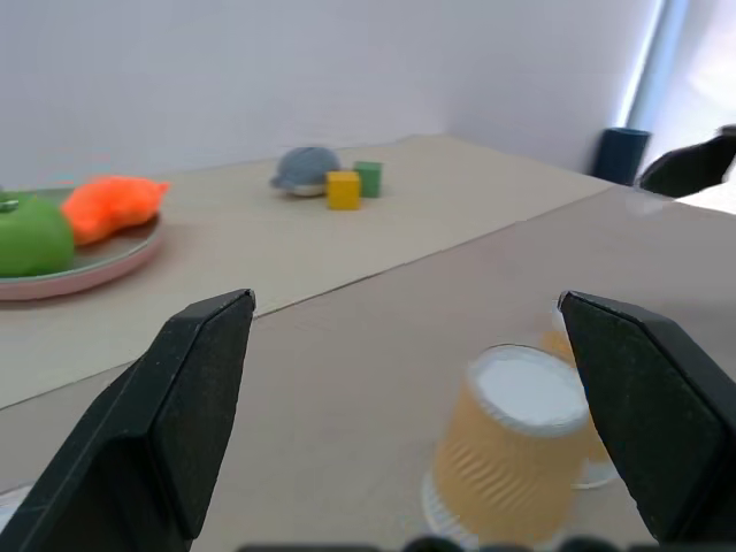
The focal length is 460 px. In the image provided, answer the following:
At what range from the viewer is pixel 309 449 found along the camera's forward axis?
255mm

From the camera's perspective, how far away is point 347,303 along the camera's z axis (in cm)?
39.0

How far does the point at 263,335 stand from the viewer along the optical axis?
1.128 ft

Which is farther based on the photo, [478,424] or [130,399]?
[478,424]

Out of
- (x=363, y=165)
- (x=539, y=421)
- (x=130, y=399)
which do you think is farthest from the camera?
(x=363, y=165)

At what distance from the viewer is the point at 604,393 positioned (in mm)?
85

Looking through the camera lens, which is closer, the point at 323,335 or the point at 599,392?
the point at 599,392

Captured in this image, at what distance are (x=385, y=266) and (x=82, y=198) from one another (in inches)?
11.55

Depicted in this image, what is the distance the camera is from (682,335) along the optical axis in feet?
0.240

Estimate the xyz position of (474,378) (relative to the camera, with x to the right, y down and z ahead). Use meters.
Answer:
(0.043, 0.042, 0.186)

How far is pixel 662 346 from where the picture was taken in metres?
0.071

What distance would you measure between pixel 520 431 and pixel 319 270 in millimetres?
293

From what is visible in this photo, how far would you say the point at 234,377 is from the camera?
0.089 meters

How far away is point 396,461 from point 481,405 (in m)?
0.094

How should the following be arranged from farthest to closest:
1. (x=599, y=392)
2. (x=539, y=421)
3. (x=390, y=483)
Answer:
1. (x=390, y=483)
2. (x=539, y=421)
3. (x=599, y=392)

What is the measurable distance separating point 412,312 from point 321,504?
188 mm

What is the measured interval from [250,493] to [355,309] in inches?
7.12

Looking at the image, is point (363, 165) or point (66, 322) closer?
point (66, 322)

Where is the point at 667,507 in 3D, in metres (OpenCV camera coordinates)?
(0.045, 0.035, 0.068)

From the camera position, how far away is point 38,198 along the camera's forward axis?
0.367 metres

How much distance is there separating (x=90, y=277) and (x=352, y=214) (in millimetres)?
297

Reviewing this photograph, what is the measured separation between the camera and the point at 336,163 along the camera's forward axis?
2.025 ft

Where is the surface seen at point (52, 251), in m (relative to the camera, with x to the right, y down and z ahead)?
(-0.254, -0.021, 0.361)
